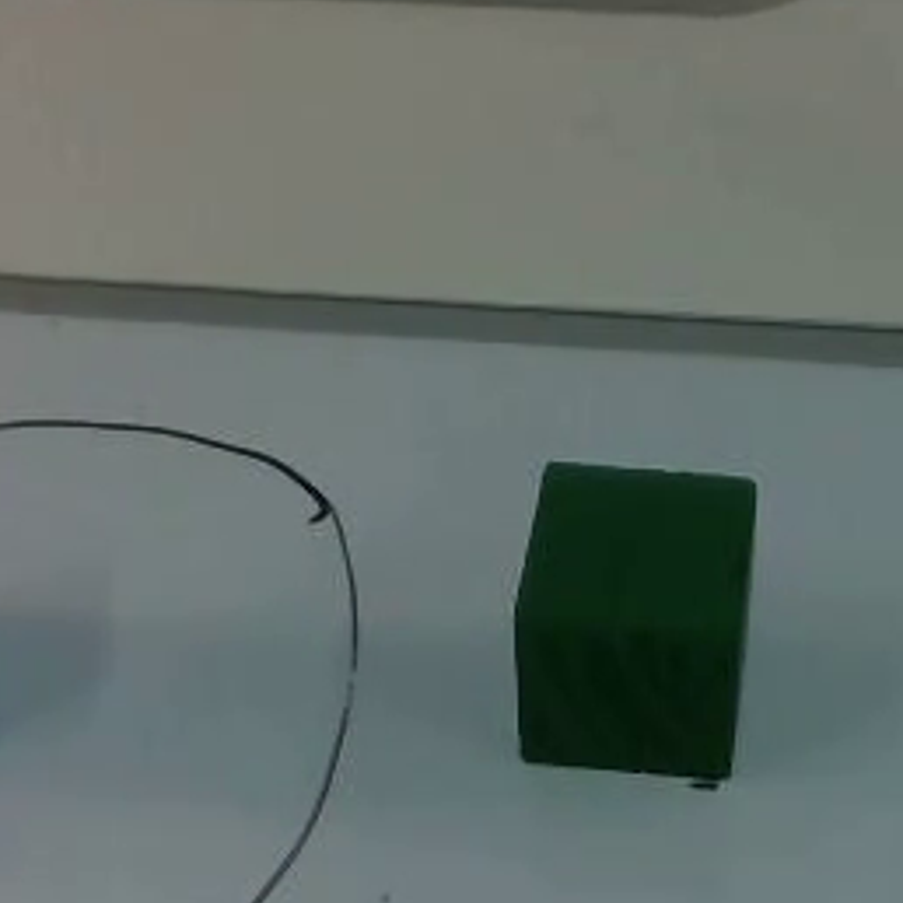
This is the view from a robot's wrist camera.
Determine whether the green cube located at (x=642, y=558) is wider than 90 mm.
no
